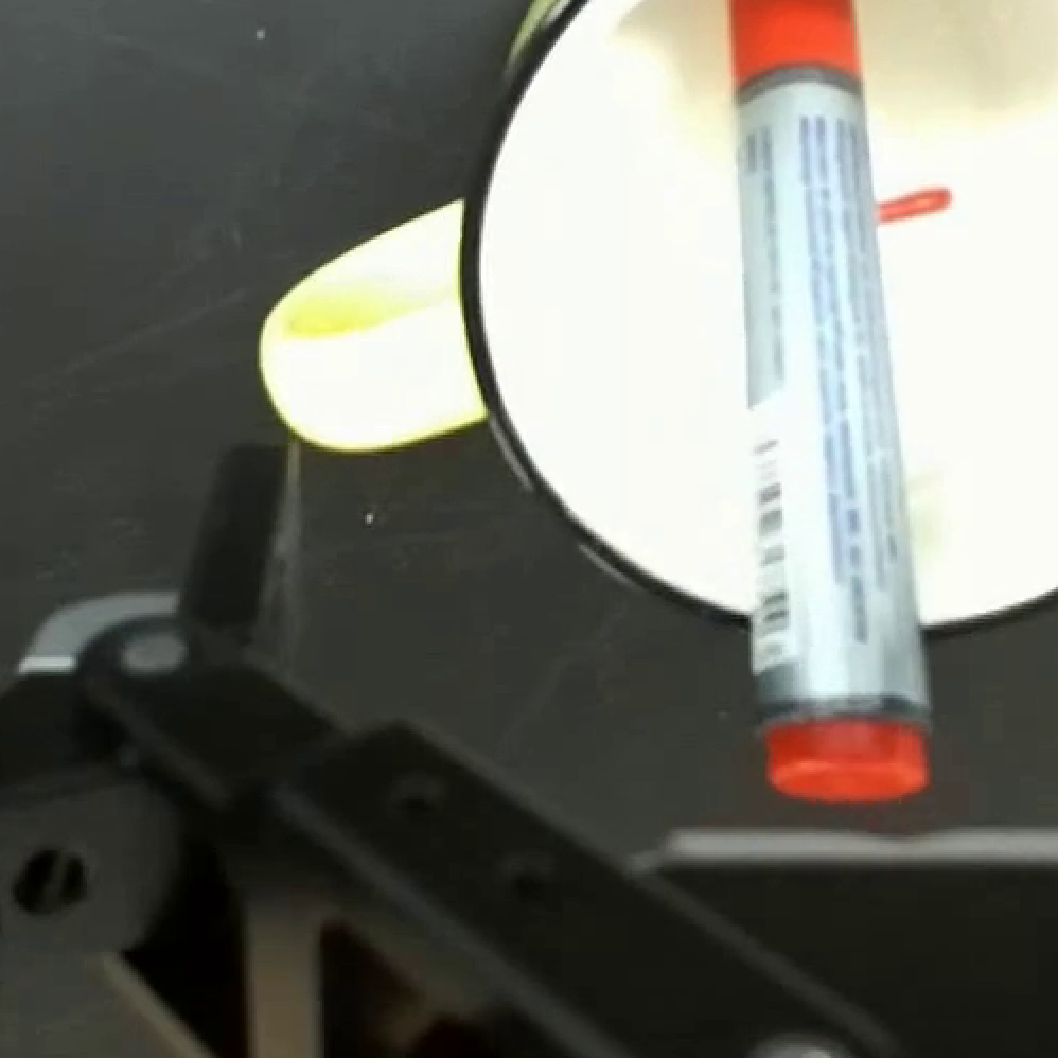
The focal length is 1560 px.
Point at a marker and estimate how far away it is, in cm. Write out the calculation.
Position in the image: (836, 565)
Opposite edges: (750, 359), (888, 354)
Size in the image = √((888 - 750)² + (359 - 354)²) = 138 px
Real size ≈ 1.6 cm
Distance = focal length · real size / size in the image = 1560 · 1.6 / 138 = 18.1 cm
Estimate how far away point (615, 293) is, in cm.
18.5
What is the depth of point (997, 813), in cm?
30.0
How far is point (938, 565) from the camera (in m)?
0.189
